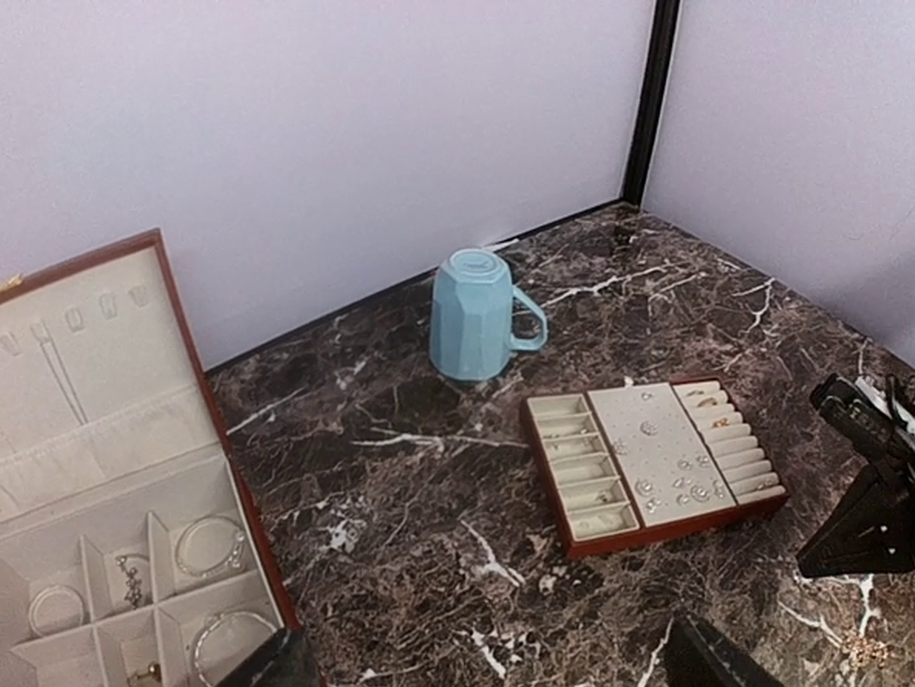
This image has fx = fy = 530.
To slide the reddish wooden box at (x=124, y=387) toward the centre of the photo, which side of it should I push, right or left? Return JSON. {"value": "left"}
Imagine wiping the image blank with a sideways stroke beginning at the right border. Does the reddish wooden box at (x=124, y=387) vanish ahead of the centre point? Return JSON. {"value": "no"}
